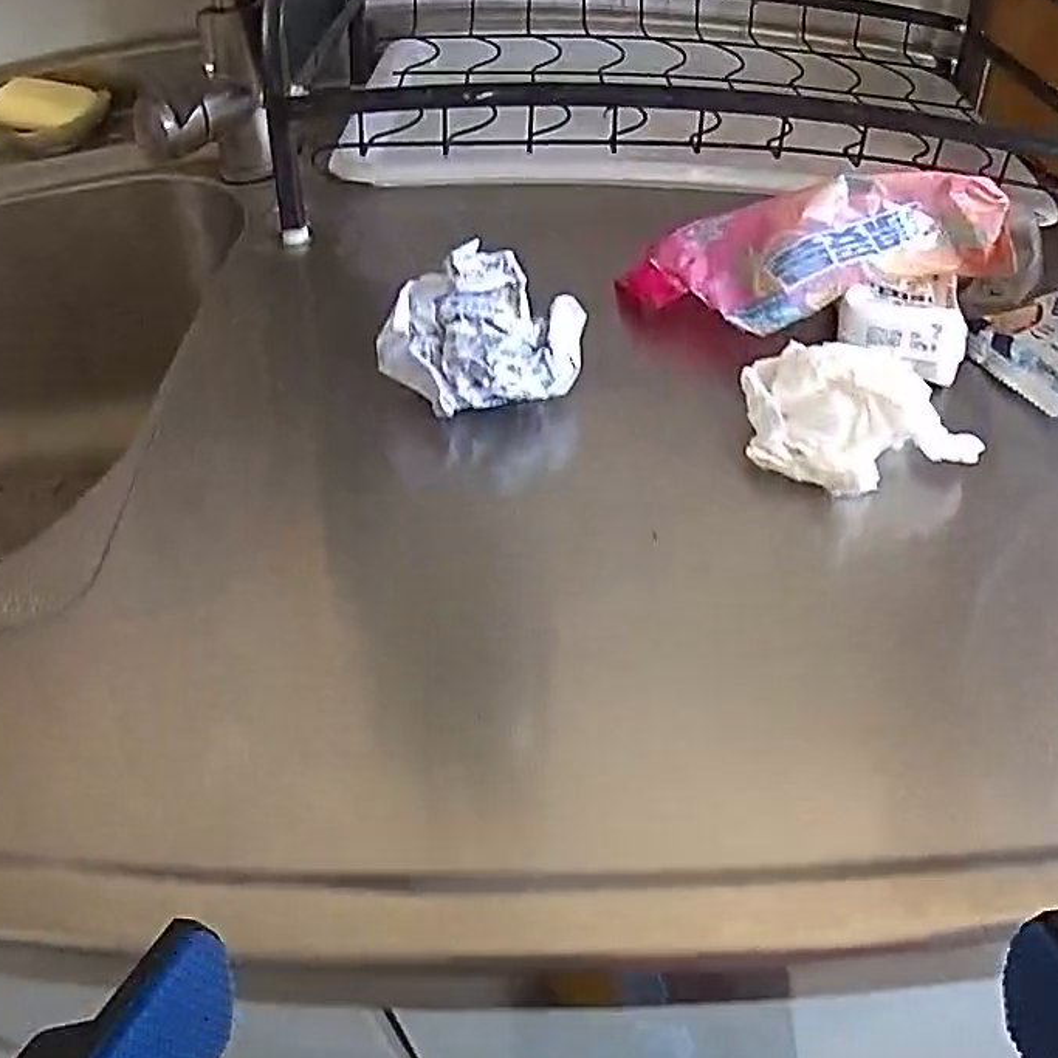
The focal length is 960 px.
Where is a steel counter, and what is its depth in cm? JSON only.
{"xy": [625, 621], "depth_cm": 26.5}
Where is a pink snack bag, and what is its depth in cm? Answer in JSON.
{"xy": [826, 250], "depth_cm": 33.7}
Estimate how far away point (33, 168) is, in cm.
48.1
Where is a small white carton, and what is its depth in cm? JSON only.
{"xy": [903, 327], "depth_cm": 33.4}
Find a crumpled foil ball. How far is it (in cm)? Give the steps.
Location: (477, 330)
Endpoints: (432, 410), (528, 282)
Size in pixels = √((528 − 432)² + (410 − 282)²) = 160 px
Real size ≈ 5.3 cm
Depth = focal length × real size ÷ size in pixels = 960 × 5.3 ÷ 160 = 31.8 cm
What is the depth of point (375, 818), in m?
0.22
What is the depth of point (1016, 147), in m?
0.36
